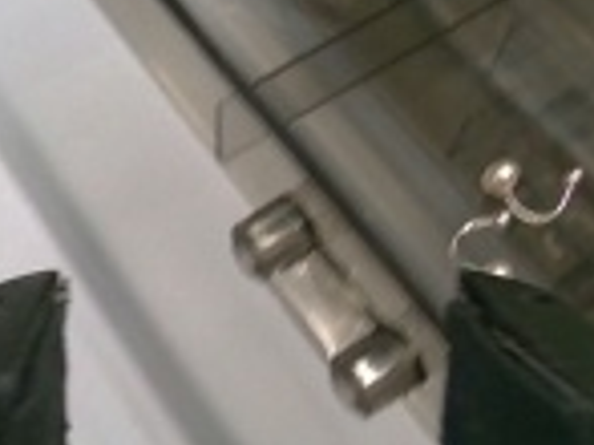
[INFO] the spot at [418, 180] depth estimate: 0.235 meters
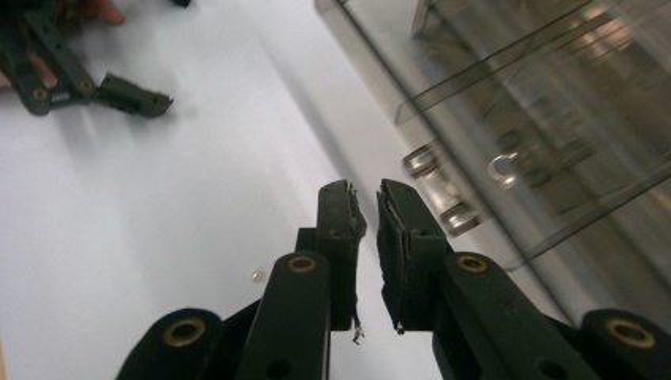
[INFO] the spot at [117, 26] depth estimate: 0.259 meters
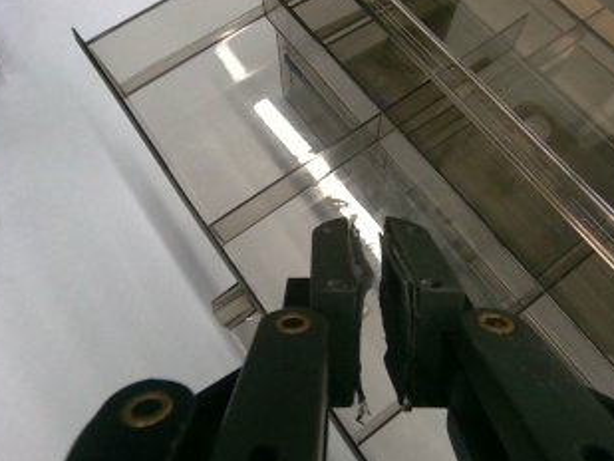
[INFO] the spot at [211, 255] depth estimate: 0.216 meters
